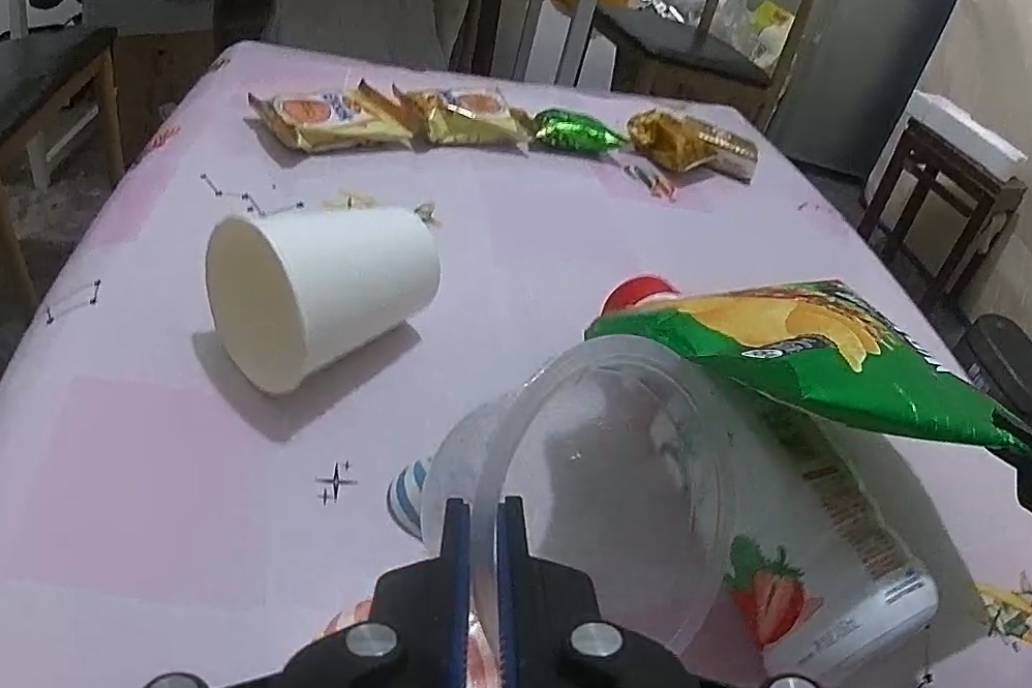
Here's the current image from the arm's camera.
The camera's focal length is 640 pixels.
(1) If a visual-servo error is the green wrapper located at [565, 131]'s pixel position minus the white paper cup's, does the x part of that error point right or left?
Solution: right
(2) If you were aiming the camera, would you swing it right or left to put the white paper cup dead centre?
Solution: left
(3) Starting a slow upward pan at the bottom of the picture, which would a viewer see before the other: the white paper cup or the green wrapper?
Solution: the white paper cup
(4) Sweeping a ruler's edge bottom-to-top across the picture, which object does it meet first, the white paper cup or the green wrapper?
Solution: the white paper cup
